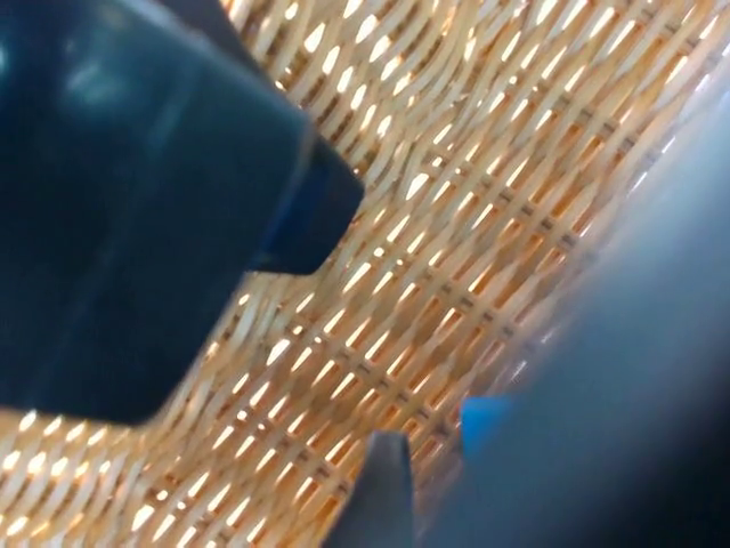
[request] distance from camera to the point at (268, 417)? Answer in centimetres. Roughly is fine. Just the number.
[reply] 23
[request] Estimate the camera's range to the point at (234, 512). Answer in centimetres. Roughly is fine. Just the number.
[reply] 23
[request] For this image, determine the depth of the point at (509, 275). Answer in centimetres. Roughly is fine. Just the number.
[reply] 23
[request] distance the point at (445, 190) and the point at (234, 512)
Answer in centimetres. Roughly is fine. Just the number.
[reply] 13
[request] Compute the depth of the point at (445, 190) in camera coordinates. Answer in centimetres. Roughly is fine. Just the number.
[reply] 24
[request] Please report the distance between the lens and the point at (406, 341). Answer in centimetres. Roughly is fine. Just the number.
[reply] 23
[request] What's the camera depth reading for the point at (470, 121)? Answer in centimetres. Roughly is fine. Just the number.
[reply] 24
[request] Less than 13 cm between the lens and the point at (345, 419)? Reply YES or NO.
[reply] NO
